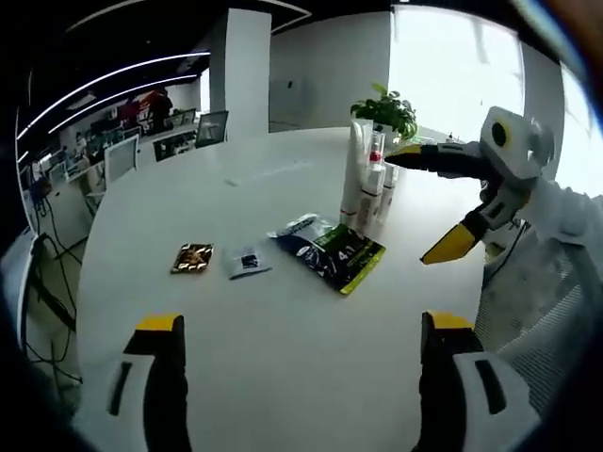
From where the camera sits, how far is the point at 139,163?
1.439 m

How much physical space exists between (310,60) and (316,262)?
3384mm

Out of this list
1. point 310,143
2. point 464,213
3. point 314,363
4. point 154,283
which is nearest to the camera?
point 314,363

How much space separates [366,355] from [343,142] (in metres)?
0.972

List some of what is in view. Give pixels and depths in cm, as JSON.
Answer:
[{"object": "green-and-black sachet", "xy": [332, 252], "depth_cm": 29.1}, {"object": "gold packet", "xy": [190, 257], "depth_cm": 26.9}, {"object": "small pale packet", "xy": [248, 264], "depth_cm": 26.9}]

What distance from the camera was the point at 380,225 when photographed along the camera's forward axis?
1.185 ft

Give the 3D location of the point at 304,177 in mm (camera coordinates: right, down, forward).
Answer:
(-2, -132, 529)

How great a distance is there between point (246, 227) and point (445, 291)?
0.343 meters

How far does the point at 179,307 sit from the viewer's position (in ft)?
0.659

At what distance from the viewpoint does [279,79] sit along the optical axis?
9.340 feet

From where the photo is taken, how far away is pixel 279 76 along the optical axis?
9.254 feet

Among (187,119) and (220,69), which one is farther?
(187,119)

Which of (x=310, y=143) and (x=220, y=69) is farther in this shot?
(x=220, y=69)

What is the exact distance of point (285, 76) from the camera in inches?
108.23

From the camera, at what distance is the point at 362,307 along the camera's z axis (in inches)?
8.68

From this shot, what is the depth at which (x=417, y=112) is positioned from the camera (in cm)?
183.3

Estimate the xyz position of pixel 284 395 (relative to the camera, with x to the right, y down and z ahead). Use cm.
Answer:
(-2.0, 15.8, 13.4)

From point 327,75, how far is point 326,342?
3.216 metres
